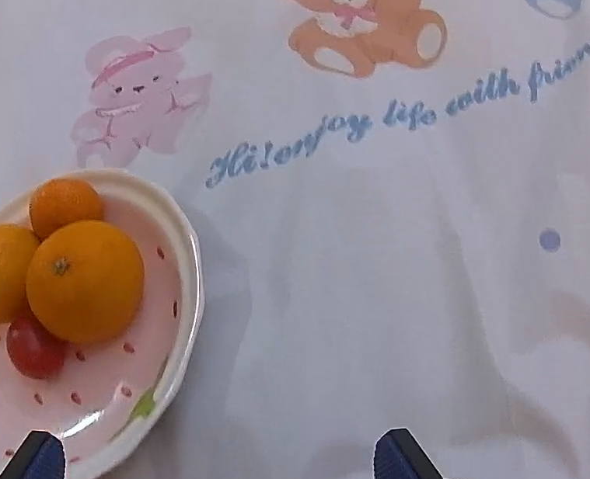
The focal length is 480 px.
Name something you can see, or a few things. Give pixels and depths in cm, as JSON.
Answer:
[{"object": "sheet", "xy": [472, 300], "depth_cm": 19.7}, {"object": "tomato", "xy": [34, 348], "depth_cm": 21.9}]

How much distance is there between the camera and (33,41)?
0.39 meters

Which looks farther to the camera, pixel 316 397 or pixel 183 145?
pixel 183 145

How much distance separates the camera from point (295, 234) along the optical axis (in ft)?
0.76

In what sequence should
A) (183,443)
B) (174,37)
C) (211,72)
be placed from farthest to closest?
(174,37)
(211,72)
(183,443)

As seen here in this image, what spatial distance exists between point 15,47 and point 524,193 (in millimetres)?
452

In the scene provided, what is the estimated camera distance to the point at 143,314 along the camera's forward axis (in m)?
0.24

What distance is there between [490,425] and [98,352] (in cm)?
19.9

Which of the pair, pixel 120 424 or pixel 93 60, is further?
pixel 93 60

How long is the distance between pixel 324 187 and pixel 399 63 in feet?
0.33

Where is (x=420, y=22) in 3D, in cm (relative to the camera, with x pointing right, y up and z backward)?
(8.6, 14.3, -28.5)

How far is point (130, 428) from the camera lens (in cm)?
19.0

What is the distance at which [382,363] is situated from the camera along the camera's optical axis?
0.639 ft

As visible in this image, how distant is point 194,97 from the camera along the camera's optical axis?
300 millimetres

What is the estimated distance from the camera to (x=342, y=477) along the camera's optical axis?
176 mm

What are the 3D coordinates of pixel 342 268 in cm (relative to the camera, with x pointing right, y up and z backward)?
(2.2, -1.3, -21.8)

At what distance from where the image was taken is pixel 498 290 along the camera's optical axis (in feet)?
0.64

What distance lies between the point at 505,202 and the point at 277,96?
0.14m
